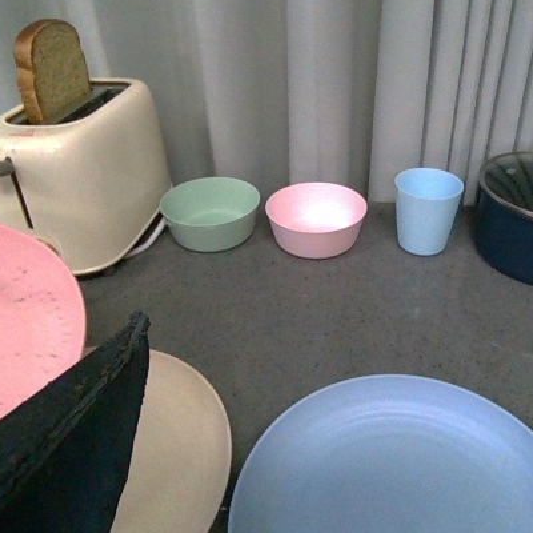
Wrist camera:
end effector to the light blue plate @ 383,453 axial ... 17cm
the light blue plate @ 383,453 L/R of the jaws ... Right
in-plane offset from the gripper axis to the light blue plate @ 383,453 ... Right 4cm / down 27cm
